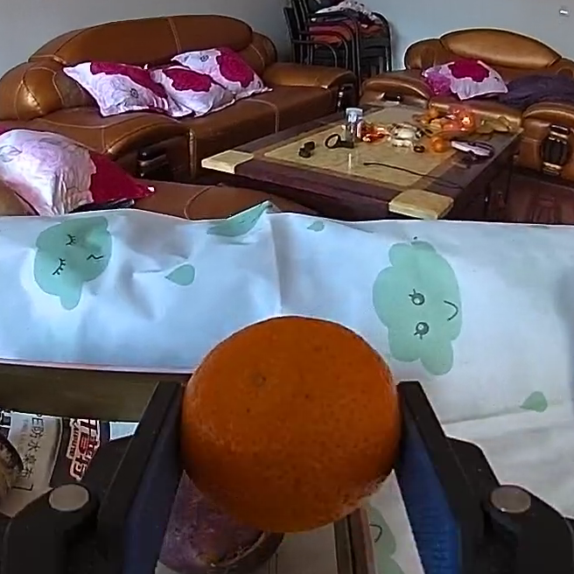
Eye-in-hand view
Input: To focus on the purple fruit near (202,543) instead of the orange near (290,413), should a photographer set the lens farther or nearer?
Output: Farther
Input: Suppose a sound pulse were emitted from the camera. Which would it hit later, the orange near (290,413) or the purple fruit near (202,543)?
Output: The purple fruit
